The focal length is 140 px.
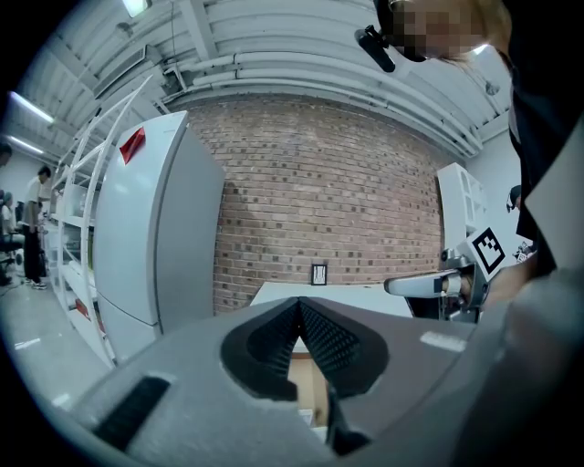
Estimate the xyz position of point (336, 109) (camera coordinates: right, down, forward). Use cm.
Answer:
(42.2, -121.0, 109.2)

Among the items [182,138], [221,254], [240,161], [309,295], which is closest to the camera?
[182,138]

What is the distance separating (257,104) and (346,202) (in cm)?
126.4

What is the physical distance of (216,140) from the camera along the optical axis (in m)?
0.987

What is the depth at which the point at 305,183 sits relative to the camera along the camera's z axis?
39.37 inches

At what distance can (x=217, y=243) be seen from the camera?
92.3 cm

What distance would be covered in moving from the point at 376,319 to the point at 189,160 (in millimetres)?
768

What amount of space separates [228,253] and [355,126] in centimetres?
159.1

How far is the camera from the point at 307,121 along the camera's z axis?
1.054 m

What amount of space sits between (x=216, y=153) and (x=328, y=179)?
94.8cm

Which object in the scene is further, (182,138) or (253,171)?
(253,171)

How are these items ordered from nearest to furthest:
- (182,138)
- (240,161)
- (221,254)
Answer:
(182,138) < (221,254) < (240,161)

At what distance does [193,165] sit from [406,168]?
1.724m

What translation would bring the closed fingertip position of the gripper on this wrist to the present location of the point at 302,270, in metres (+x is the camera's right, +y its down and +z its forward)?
(0.051, 0.231, 0.837)

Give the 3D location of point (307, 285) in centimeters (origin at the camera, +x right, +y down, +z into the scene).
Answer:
(9.7, 38.5, 92.3)

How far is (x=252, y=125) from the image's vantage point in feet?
3.340

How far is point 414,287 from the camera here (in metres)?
0.141

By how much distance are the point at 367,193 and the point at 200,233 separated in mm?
1207

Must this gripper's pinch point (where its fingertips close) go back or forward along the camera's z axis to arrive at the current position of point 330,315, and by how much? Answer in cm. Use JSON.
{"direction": "back", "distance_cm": 3.4}

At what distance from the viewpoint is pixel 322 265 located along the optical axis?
0.942m

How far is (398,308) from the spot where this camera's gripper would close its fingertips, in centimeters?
73.5

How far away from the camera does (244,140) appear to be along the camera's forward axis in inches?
39.43

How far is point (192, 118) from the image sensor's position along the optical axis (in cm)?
99.2

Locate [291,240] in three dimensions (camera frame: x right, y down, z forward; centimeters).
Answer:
(-1.8, 7.2, 96.0)

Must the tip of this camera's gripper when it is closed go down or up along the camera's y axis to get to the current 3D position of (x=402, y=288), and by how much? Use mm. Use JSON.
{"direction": "down", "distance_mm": 28}

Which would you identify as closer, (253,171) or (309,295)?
(309,295)

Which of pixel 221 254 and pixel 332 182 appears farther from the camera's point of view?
pixel 332 182
